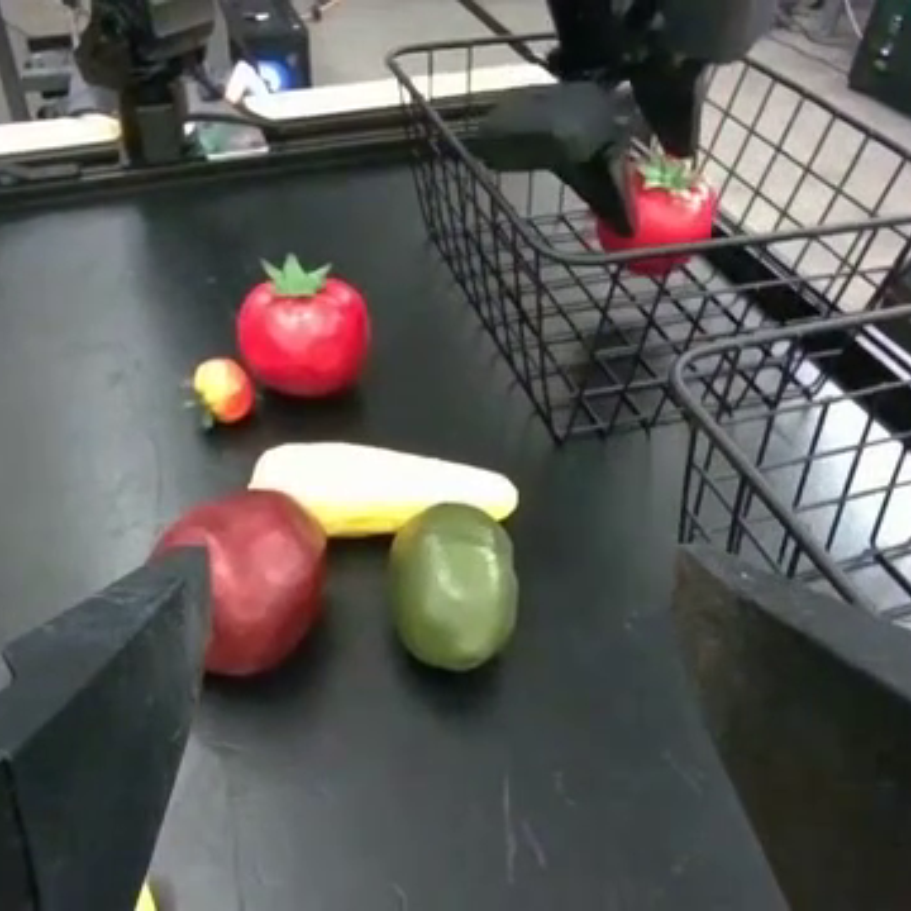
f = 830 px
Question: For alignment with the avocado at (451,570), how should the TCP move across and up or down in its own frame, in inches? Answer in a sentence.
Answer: The in-plane displacement from the gripper axis to the avocado at (451,570) amounts to 0.6 inches to the right and 3.9 inches down.

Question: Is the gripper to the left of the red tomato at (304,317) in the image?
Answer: no

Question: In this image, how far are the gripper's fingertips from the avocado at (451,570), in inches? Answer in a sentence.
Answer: The distance separating the avocado at (451,570) from the fingertips is 8.2 inches.

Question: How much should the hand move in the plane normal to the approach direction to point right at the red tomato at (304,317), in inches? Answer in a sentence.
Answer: To line the gripper up with the red tomato at (304,317) in its own frame, it should move 2.0 inches to the left and 1.1 inches down.

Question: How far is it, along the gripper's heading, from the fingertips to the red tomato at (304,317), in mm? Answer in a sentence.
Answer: The approach-axis offset between the TCP and the red tomato at (304,317) is 321 millimeters.

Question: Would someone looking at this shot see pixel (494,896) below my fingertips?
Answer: Yes.

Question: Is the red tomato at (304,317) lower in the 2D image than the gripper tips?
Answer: No.

